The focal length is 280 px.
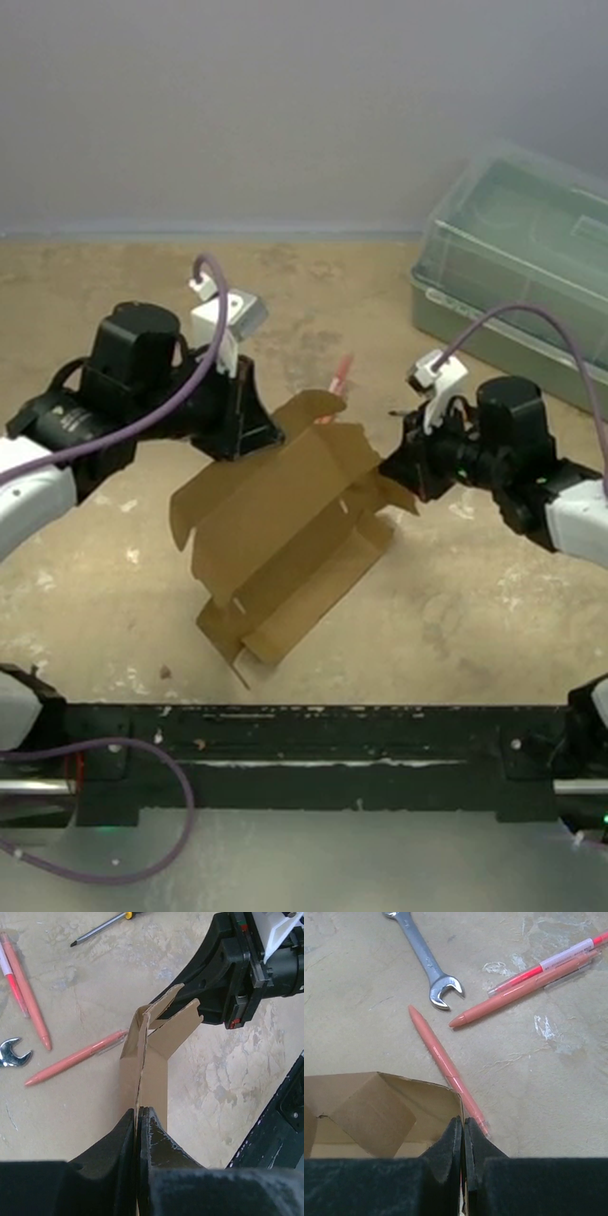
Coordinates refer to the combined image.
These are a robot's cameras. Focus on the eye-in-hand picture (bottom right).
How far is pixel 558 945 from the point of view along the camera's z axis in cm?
25.3

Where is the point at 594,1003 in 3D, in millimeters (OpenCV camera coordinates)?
(118, -51, 229)

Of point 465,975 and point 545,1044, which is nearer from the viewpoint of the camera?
point 545,1044

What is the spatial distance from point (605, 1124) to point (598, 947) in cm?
15.4

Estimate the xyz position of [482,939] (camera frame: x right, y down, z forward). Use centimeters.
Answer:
(2.7, -12.6, 27.8)

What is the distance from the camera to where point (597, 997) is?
0.23 meters

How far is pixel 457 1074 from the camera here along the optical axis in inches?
9.58

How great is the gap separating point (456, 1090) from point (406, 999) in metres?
0.11

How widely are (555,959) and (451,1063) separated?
0.427 ft

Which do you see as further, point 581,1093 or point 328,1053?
point 328,1053

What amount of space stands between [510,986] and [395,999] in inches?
4.69

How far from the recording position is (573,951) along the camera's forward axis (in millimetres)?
237

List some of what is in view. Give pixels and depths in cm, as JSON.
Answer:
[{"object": "spanner", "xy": [428, 963], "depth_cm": 28.4}]

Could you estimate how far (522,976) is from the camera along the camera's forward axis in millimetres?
246

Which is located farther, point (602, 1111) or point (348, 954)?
point (348, 954)

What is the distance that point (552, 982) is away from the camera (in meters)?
0.24

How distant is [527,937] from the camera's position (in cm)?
26.4

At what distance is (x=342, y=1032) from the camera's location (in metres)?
0.30
